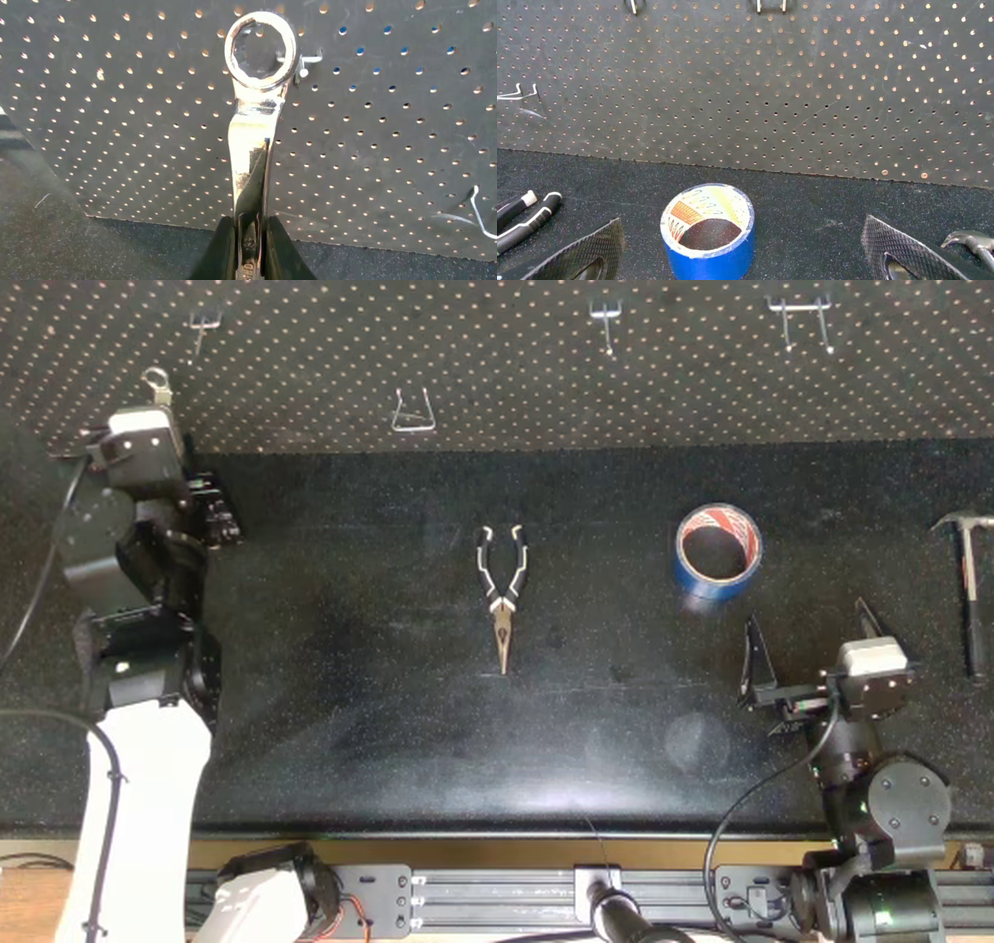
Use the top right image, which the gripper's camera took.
**From the wrist camera, does the tape roll at 708,232 show up left or right of the gripper?**
left

**Can you tell how far the tape roll at 708,232 is from the camera in centimetres?**
28.6

